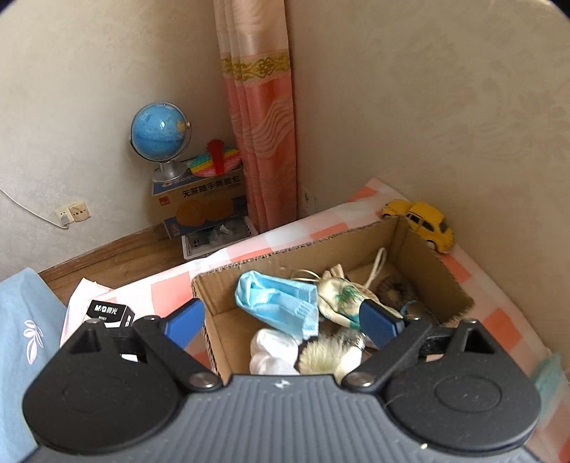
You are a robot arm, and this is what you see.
the blue face mask at (x=285, y=304) breadth: 41 millimetres
measured distance the globe at (x=161, y=130) to the cardboard box at (x=192, y=203): 284 millimetres
measured distance the yellow toy car at (x=426, y=220) to the blue face mask at (x=285, y=304): 230 millimetres
